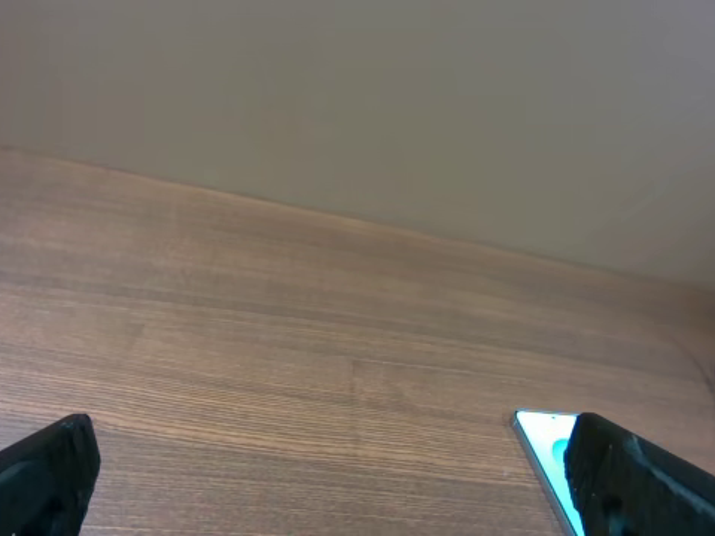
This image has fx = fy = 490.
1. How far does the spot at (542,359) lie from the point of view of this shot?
46.4 cm
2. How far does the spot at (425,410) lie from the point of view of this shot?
36.2 cm
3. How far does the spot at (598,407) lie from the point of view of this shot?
42.2 cm
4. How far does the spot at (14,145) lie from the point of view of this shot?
55.1 cm
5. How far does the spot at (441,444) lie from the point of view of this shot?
33.6 cm
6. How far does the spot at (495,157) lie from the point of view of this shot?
61.1 cm
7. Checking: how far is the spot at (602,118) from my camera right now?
59.7 cm
